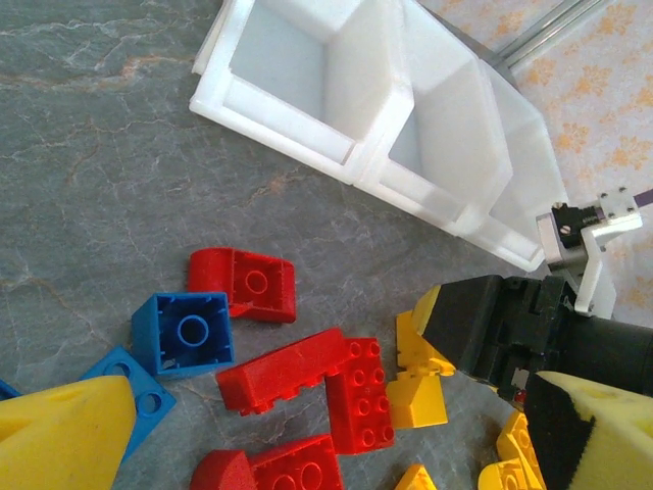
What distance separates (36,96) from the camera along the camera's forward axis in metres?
0.203

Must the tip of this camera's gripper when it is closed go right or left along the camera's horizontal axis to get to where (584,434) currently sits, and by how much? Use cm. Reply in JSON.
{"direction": "right", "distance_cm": 4.5}

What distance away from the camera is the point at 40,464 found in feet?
0.225

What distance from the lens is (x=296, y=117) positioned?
0.822 ft

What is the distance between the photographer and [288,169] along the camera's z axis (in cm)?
29.2

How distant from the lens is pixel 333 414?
235 millimetres

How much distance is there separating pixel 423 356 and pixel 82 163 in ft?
0.753

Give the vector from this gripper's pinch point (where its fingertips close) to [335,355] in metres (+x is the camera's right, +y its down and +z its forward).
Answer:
(0.006, 0.025, 0.124)

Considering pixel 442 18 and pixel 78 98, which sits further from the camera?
pixel 442 18

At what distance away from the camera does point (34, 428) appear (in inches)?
2.70

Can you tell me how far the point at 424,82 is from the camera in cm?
41.4

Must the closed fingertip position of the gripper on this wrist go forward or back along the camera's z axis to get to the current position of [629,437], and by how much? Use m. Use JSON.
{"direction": "back", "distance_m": 0.033}

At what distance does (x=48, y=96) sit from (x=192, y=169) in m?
0.080

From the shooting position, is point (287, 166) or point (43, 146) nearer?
point (43, 146)

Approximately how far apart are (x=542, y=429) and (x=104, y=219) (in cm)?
20.2

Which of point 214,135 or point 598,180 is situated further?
point 598,180

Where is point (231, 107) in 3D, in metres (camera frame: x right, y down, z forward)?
(-0.053, -0.081, 0.233)

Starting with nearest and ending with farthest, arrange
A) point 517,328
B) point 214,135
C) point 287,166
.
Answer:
point 517,328, point 214,135, point 287,166

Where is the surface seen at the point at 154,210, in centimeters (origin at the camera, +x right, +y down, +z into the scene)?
(-9.1, -1.9, 21.9)

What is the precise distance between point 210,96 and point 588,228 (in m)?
0.230

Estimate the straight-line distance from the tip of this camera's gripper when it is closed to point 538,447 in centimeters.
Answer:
4.7

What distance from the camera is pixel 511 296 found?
22.7 cm

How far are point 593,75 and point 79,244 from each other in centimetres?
80.0

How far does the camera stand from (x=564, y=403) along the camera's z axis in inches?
3.00

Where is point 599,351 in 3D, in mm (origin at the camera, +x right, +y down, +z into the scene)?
(136, 52, 194)

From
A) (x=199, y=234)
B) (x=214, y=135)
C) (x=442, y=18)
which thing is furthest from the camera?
(x=442, y=18)

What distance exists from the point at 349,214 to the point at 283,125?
3.69 inches
